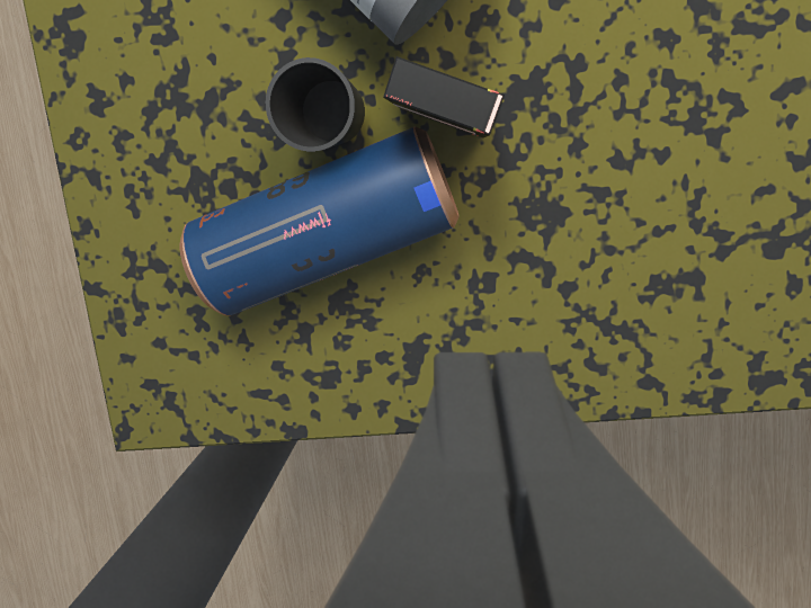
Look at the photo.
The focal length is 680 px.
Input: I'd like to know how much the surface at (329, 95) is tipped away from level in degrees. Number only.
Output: 0
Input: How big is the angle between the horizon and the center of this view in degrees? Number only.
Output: 76
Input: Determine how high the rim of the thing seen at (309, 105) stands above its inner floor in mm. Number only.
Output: 54
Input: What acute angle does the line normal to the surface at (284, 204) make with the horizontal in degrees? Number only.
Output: 53
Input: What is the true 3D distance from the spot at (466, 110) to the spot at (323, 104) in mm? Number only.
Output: 110
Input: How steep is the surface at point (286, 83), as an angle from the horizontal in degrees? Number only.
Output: 87
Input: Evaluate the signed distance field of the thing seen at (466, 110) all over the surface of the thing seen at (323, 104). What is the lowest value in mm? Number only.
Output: 16
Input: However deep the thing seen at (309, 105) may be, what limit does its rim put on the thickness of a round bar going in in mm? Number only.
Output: 36
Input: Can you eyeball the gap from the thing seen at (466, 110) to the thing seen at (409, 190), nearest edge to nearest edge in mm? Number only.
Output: 6
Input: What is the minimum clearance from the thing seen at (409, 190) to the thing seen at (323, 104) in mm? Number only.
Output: 6
